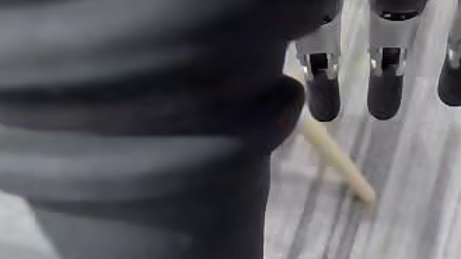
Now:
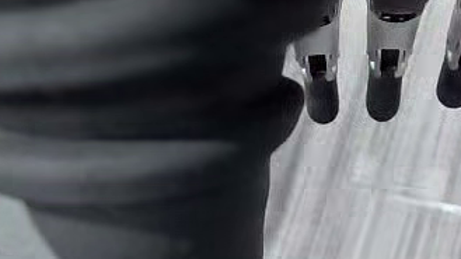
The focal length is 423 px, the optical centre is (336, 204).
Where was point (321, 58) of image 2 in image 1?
on the gripper
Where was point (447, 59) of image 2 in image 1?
on the gripper
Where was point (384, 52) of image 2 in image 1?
on the gripper
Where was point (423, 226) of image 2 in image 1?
out of view
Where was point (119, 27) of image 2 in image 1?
on the gripper
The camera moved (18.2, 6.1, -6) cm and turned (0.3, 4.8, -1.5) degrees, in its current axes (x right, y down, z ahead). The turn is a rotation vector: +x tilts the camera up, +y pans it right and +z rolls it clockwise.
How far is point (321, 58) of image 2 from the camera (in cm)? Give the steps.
In image 1: it moves with the camera, so can't triangulate
Depth by eye ≈ 15.8 cm
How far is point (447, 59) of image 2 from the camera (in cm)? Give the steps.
In image 1: it moves with the camera, so can't triangulate
Depth by eye ≈ 15.1 cm
